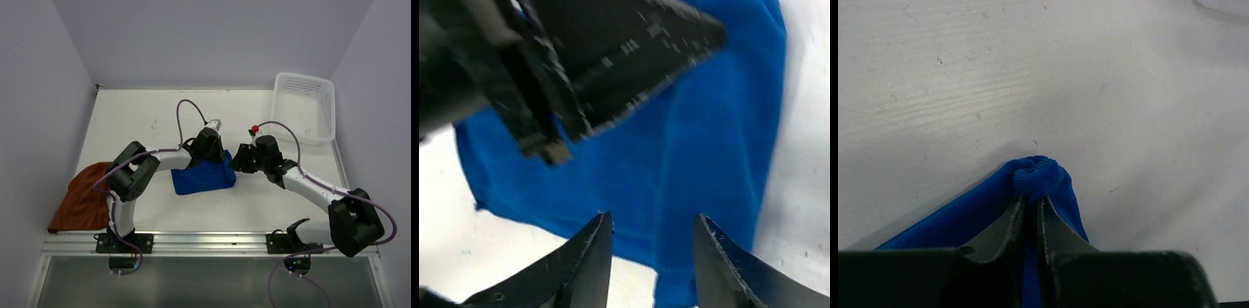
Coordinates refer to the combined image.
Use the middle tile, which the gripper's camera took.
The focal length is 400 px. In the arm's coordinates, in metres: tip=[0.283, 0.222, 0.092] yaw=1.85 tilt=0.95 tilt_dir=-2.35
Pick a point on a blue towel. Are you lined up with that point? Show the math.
Blue towel: at (663, 165)
Where the gripper would land, going straight down: (719, 201)
Offset right in the image ~ -0.028 m
Offset up in the image ~ 0.018 m
Image right, in the arm's axes = (cos(yaw), sin(yaw)) = (cos(1.85), sin(1.85)) = (-0.276, 0.961)
Image up, in the arm's axes = (-sin(yaw), cos(yaw)) = (-0.961, -0.276)
Move = offset right * image right + offset up * image up = -0.028 * (-0.276, 0.961) + 0.018 * (-0.961, -0.276) = (-0.010, -0.032) m
New position = tip + move = (0.283, 0.222) + (-0.010, -0.032) = (0.273, 0.190) m
Length of the move = sqrt((-0.010)**2 + (-0.032)**2) = 0.034 m
Lined up (within 0.02 m)? 0.034 >= 0.02, so no
